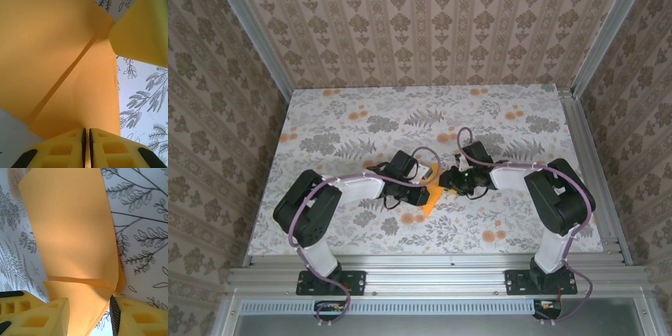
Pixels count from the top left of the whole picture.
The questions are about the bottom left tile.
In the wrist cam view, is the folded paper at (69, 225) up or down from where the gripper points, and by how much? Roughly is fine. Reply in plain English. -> Jog 40 mm up.
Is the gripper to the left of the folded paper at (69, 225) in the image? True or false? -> False.
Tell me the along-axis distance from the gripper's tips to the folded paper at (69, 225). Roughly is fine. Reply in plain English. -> Still 39 mm.
